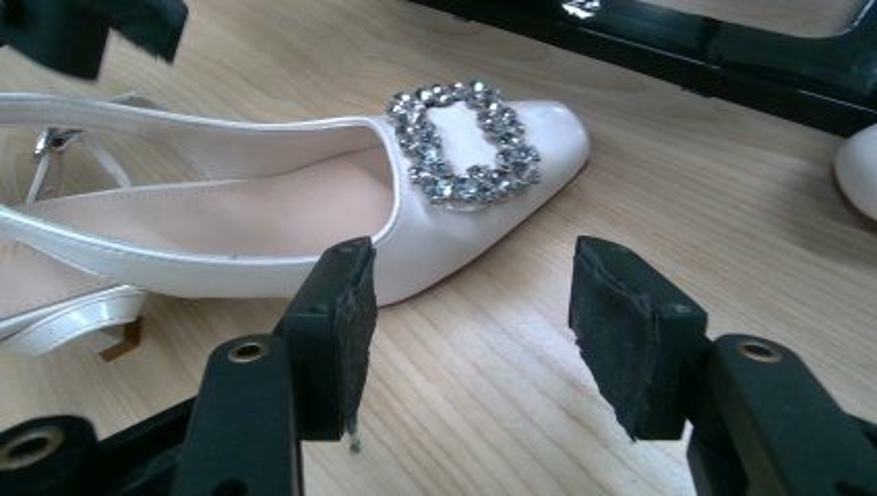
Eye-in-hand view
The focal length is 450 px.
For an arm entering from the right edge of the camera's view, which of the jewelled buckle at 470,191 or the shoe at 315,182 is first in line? the jewelled buckle
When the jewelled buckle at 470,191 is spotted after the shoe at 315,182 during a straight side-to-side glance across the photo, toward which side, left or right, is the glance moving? right
